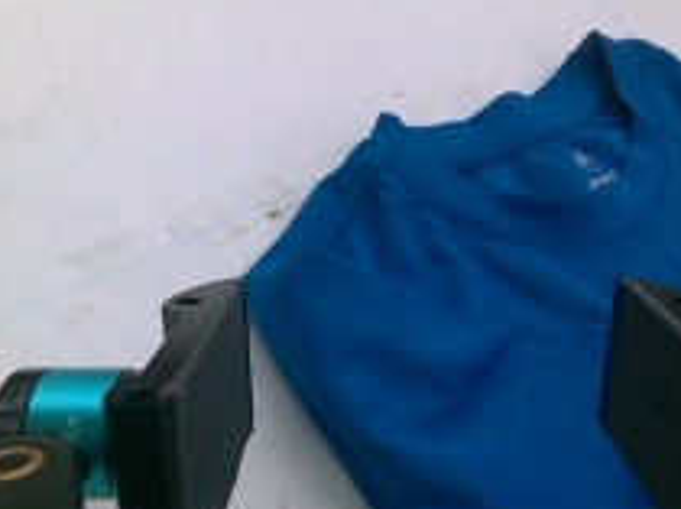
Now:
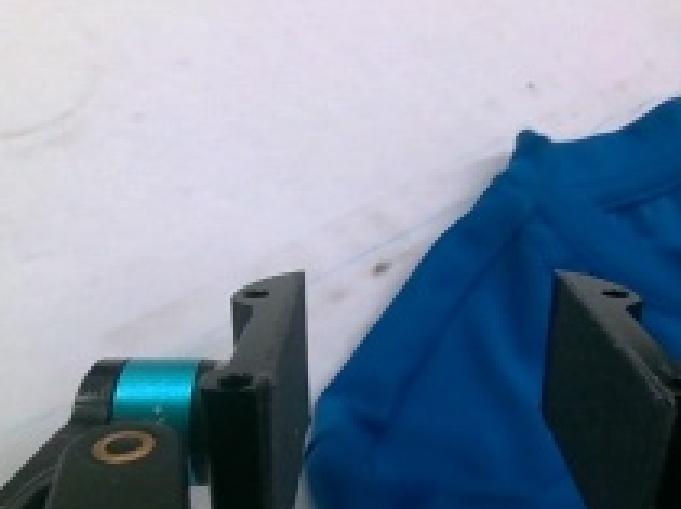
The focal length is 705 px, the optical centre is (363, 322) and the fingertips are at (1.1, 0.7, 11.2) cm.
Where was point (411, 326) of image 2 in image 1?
[294, 247]
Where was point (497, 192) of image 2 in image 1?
[358, 155]
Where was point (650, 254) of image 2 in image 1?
[484, 199]
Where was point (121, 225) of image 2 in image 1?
[77, 189]
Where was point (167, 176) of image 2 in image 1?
[111, 156]
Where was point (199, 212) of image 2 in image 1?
[135, 180]
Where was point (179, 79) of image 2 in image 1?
[120, 91]
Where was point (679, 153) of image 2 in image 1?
[513, 132]
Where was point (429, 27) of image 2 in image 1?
[317, 51]
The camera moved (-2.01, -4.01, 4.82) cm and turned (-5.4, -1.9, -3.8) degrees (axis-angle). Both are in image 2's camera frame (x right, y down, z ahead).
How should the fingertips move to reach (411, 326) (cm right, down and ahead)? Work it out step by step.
Same point in image 1: (294, 247)
Lens distortion: small
Without the rotation = (294, 247) rotated by (5.4, 1.9, 3.8) degrees = (324, 176)
Disparity in y = 176 − 326 = -150 px
Pixels from centre = 176 − 322 = -146 px
Depth = (focal length × move down − pixels from centre × move ahead) / disparity = (705 × (-4.01) − (-146) × 4.82) / (-150) = (-2827.05 − (-703.72)) / (-150) = -2123.33 / (-150) = 14.2 cm
Right of the camera = (x − centre x) × depth / focal length = (411 − 363) × 14.2 / 705 = 1.0 cm
Down from the camera = (y − centre y) × depth / focal length = (326 − 322) × 14.2 / 705 = 0.1 cm
Offset = (right, down, depth) − fingertips = (1.0, 0.1, 14.2) − (1.1, 0.7, 11.2) = (-0.1, -0.6, 3.0) cm
Between the fingers? no
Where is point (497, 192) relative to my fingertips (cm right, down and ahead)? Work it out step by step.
Same point in image 1: (358, 155)
Lens distortion: small
Without the rotation = (358, 155) rotated by (5.4, 1.9, 3.8) degrees = (395, 84)
Disparity in y = 84 − 192 = -108 px
Pixels from centre = 84 − 322 = -238 px
Depth = (focal length × move down − pixels from centre × move ahead) / disparity = (705 × (-4.01) − (-238) × 4.82) / (-108) = (-2827.05 − (-1147.16)) / (-108) = -1679.89 / (-108) = 15.6 cm
Right of the camera = (x − centre x) × depth / focal length = (497 − 363) × 15.6 / 705 = 3.0 cm
Down from the camera = (y − centre y) × depth / focal length = (192 − 322) × 15.6 / 705 = -2.9 cm
Offset = (right, down, depth) − fingertips = (3.0, -2.9, 15.6) − (1.1, 0.7, 11.2) = (1.9, -3.6, 4.4) cm
Between the fingers? no
